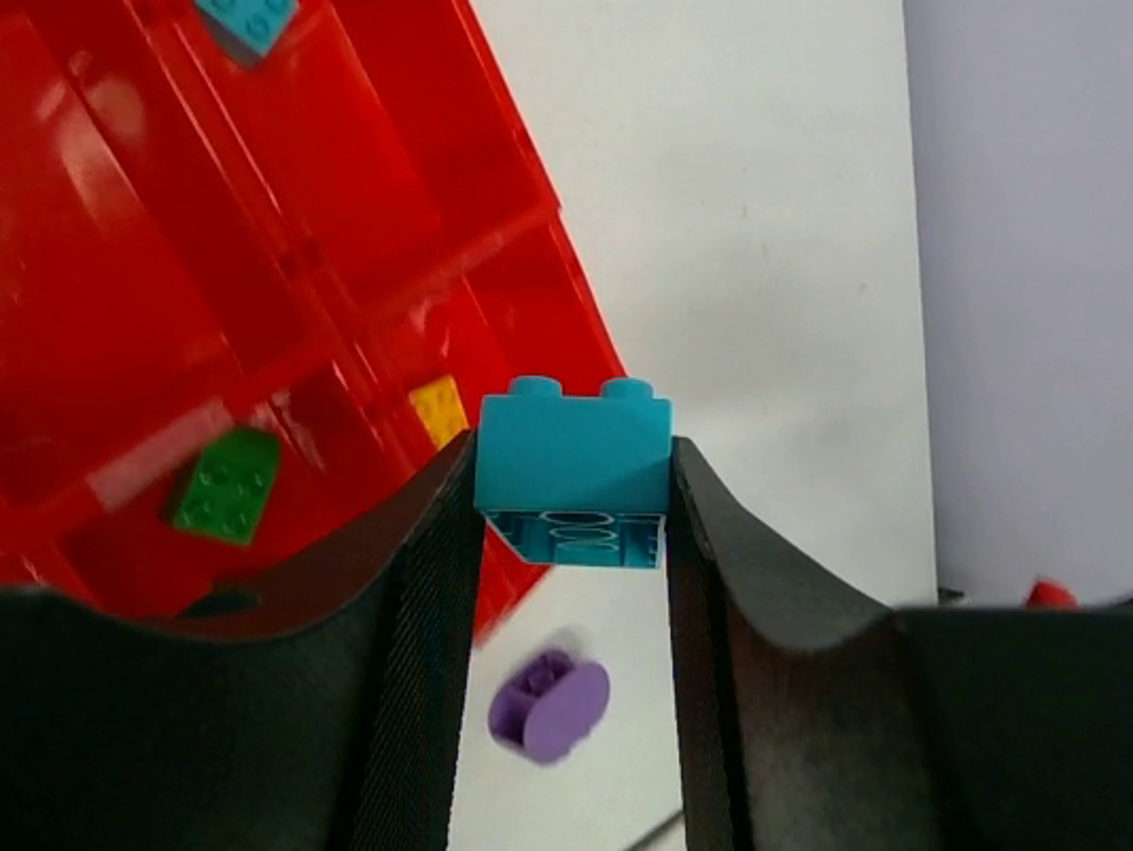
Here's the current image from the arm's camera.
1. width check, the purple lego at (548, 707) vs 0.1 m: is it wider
No
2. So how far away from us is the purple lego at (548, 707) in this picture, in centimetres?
43.0 cm
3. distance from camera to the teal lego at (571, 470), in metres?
0.132 m
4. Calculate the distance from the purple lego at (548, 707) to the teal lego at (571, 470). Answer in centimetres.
34.3 cm
